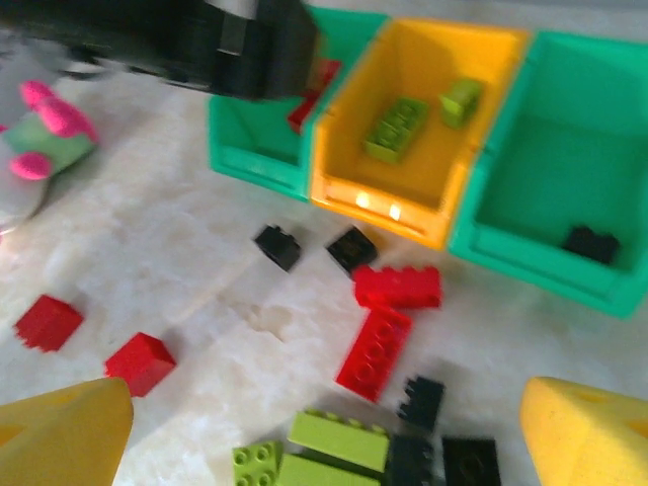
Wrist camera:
After a forward step of 3 in, would the gripper's fingertips sit short of the long red brick at pixel (x=378, y=351)? Return JSON.
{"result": true}
To bring the long red brick at pixel (x=378, y=351) to the black brick at pixel (x=590, y=243), is the motion to the right or to the left in the image? Return JSON.
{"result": "right"}
Toward the long red brick at pixel (x=378, y=351), does the black brick at pixel (x=590, y=243) need to move up or down in the image? Return JSON.
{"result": "down"}
